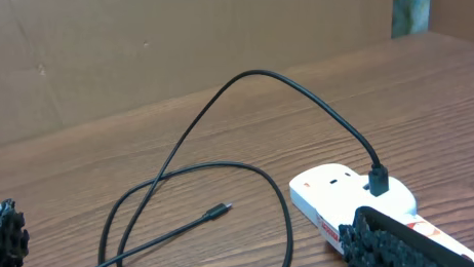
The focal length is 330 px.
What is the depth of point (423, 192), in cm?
31.2
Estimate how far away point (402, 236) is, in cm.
7.4
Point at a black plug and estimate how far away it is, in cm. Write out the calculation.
Position in the image: (380, 186)
Opposite edges: (378, 165), (378, 195)
Apparent size = 195 - 165 = 30 px
Actual size ~ 2.4 cm
Depth = focal length * actual size / apparent size = 330 * 2.4 / 30 = 26.4 cm
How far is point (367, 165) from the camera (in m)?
0.361
